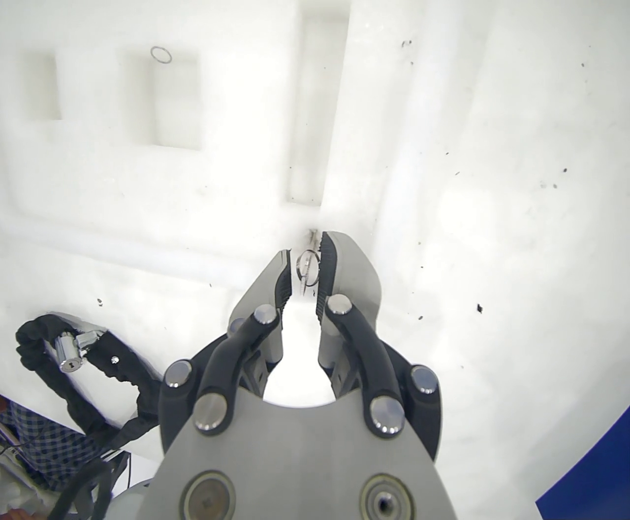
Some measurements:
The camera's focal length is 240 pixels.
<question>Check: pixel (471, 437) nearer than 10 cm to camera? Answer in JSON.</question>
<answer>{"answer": false}</answer>
